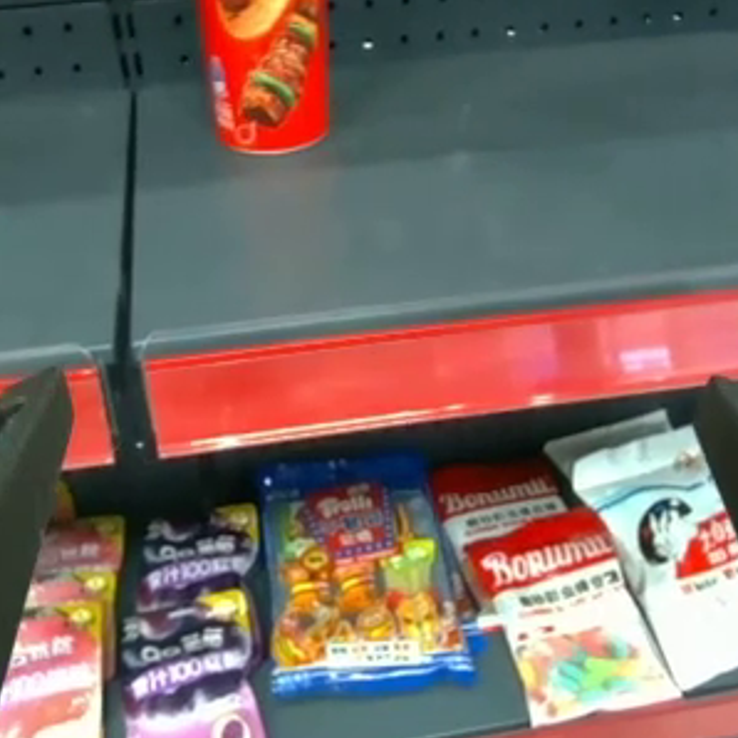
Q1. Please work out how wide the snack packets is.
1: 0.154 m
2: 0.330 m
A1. 1

